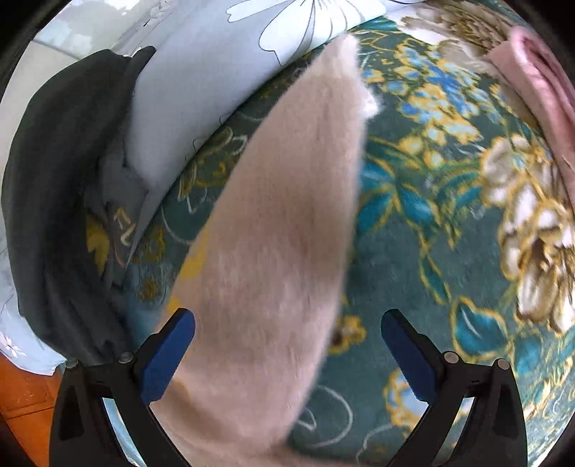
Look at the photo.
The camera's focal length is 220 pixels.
camera range to the surface at (402, 124) (cm) = 12
depth reading for the surface at (410, 139) (cm) = 12
lens-to-surface at (158, 143) distance (cm) = 16
sensor-to-surface at (364, 228) distance (cm) = 13
estimated depth of the surface at (369, 369) (cm) = 13
depth reading for the surface at (403, 73) (cm) = 12
the surface at (442, 193) distance from lens (cm) = 11
